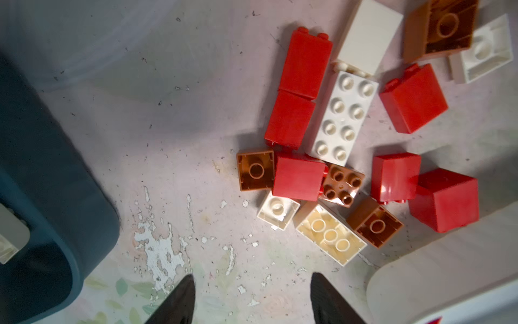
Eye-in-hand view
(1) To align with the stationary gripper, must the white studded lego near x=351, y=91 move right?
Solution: No.
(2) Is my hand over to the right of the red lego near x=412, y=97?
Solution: No.
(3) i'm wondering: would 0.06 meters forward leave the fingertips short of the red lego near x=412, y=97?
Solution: Yes.
